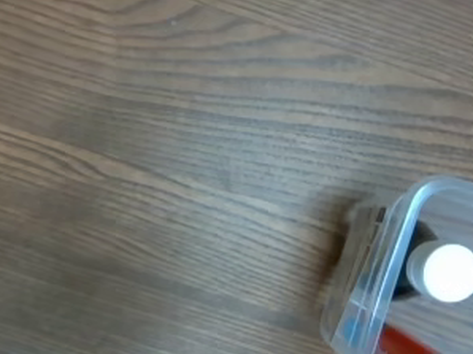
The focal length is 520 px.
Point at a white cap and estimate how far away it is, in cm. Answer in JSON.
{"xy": [443, 264], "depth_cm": 25.8}
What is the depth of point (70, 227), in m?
0.365
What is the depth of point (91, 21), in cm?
36.1
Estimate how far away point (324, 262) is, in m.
0.374
